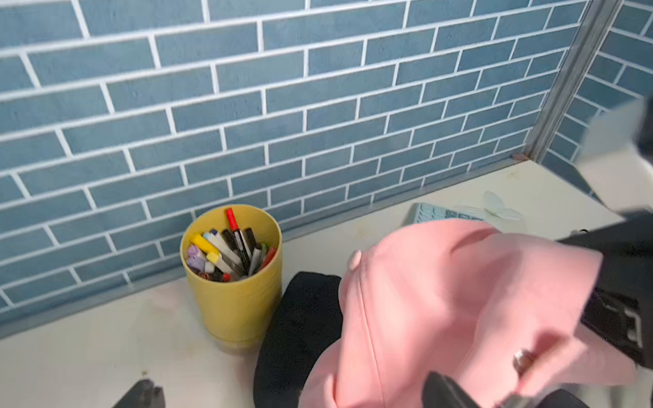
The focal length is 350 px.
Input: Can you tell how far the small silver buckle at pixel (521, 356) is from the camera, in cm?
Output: Depth: 16.6cm.
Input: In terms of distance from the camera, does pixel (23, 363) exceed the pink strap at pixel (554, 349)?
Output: Yes.
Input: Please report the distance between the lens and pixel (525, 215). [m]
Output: Approximately 0.702m.
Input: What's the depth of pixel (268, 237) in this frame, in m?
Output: Close to 0.466m.
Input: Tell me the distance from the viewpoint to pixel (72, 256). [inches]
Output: Looks like 17.3in.
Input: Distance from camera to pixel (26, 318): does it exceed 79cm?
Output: No.
